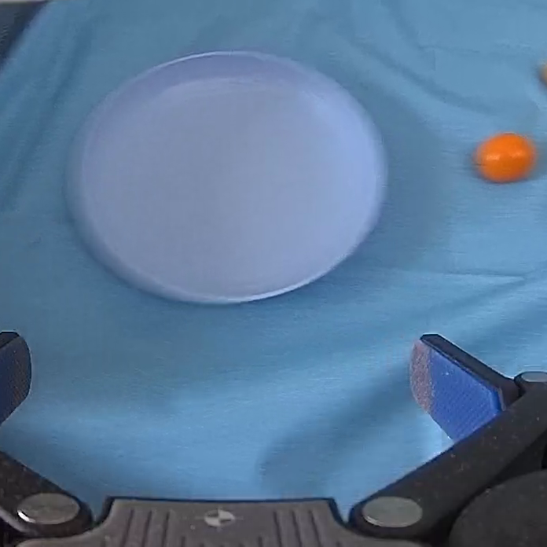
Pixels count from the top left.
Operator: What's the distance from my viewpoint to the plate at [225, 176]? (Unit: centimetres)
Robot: 40.3 centimetres.
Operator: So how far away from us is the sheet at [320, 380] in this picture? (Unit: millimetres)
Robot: 312 millimetres.
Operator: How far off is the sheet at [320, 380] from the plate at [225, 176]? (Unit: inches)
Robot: 6.2 inches.
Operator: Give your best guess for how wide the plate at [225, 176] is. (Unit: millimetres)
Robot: 227 millimetres.
